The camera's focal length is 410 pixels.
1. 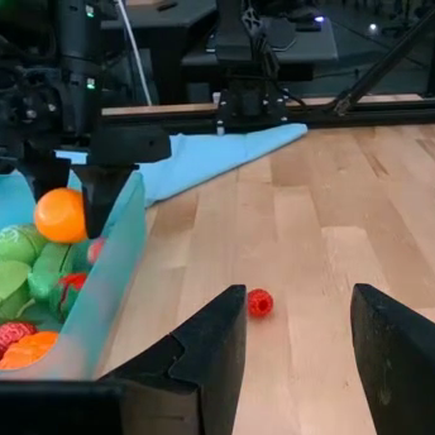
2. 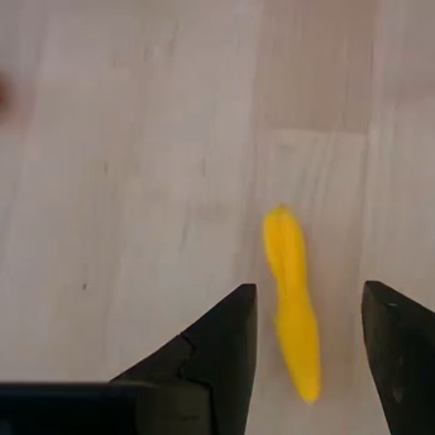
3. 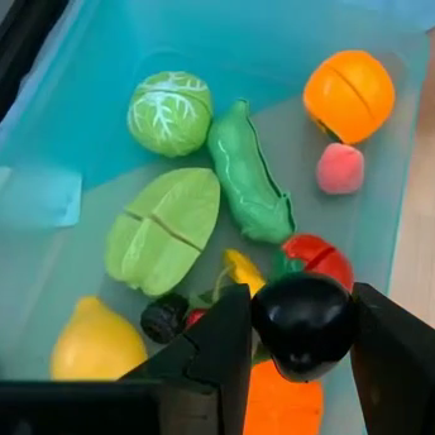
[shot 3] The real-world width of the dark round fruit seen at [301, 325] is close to 2.3 cm.
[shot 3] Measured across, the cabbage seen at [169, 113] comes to 4.6 cm.
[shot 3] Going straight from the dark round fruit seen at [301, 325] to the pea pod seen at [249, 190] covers 14.2 cm.
